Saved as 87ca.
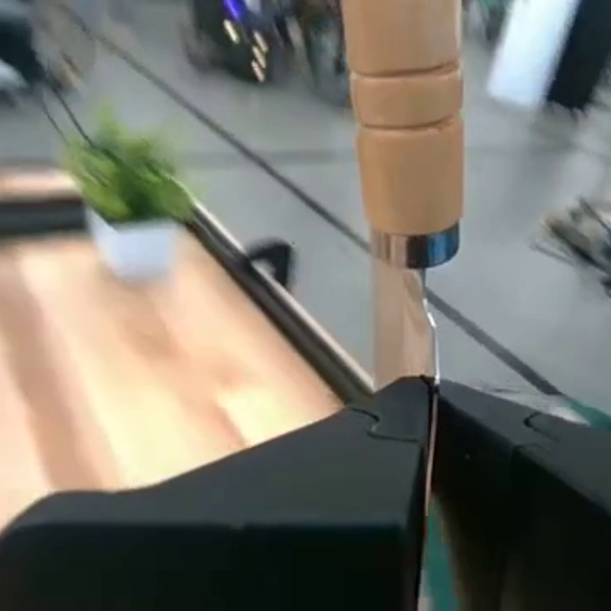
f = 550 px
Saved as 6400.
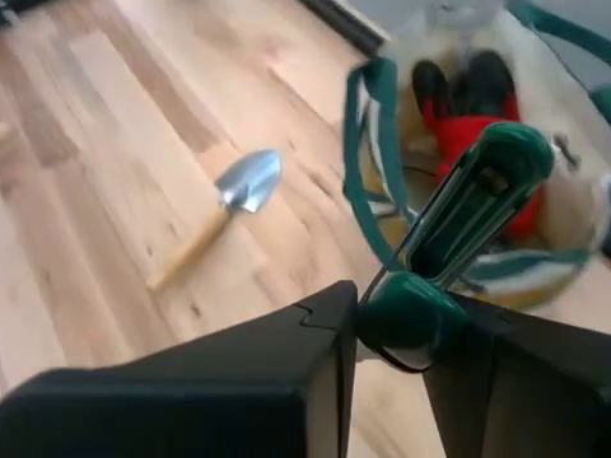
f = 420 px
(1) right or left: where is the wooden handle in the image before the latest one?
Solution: Right.
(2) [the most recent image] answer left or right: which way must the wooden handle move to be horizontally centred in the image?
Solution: Right.
